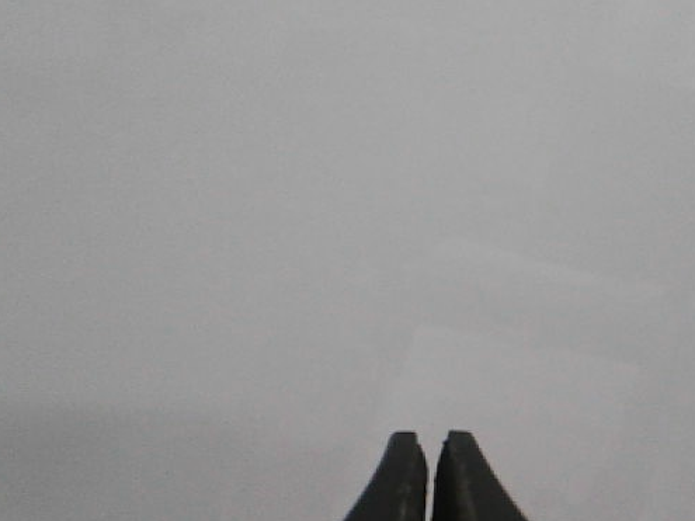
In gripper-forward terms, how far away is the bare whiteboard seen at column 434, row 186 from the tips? About 4 inches, forward only.
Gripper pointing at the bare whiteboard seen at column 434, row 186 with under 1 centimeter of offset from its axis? No.
